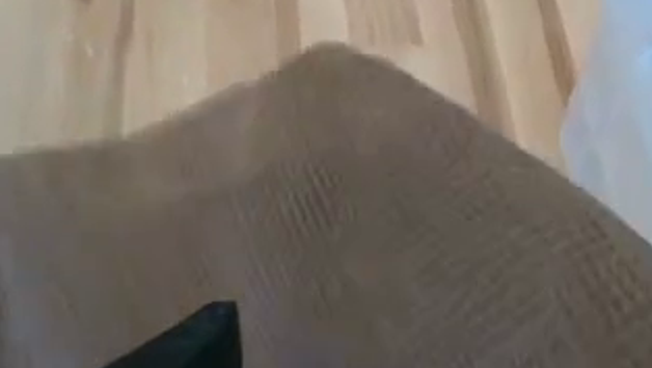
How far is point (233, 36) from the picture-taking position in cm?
42.2

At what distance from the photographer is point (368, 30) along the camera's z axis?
0.417 metres

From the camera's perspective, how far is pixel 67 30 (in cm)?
43.3

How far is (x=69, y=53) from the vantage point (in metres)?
0.425

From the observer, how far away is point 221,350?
9.2cm

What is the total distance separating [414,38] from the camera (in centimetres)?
41.3

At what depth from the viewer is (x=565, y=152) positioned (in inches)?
14.62

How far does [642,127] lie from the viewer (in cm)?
21.6
